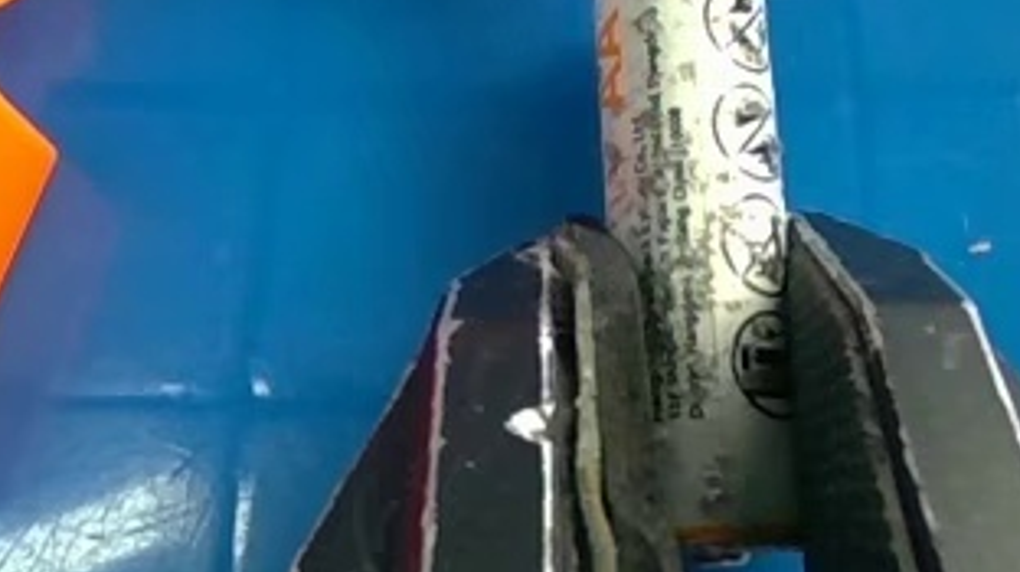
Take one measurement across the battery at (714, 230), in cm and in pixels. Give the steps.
Physical span ≈ 1.2 cm
Edge pixels: (618, 239), (784, 225)
Span in the image = √((784 - 618)² + (239 - 225)²) = 167 px
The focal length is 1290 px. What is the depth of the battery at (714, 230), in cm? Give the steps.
Depth = focal length × physical span / span in the image = 1290 × 1.2 / 167 = 9.3 cm
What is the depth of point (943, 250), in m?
0.108
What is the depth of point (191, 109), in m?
0.115
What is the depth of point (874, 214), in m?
0.110
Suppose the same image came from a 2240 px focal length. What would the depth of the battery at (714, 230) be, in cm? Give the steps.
Depth = focal length × physical span / span in the image = 2240 × 1.2 / 167 = 16.1 cm
